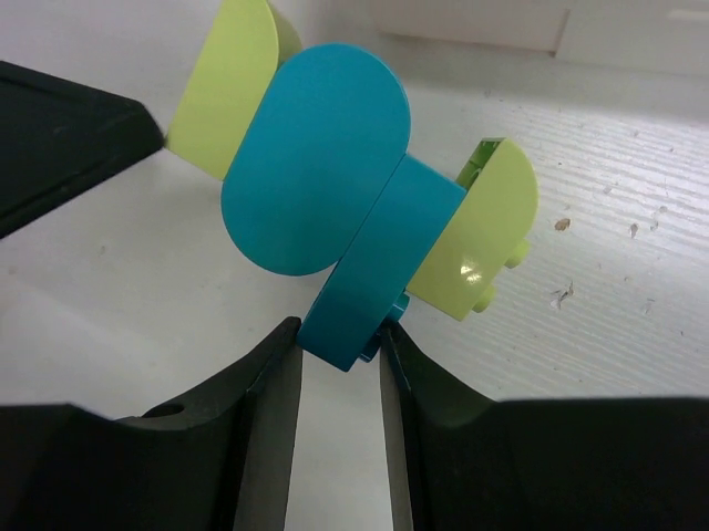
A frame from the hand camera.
Between the surface at x=610, y=53 and the surface at x=244, y=488, the distance is 0.168 m.
Of the surface at x=610, y=53 and the surface at x=244, y=228, the more distant from the viewpoint is the surface at x=610, y=53.
The straight-line distance between the surface at x=325, y=391 and the surface at x=144, y=471 is 0.158 m.
In this image, the depth of the surface at x=144, y=471 is roughly 0.044 m.
The depth of the surface at x=325, y=391 is 0.198 m.
Along the camera's viewing axis, the surface at x=244, y=488 is 0.067 m out.
Looking through the camera, the surface at x=36, y=167 is about 0.096 m away.
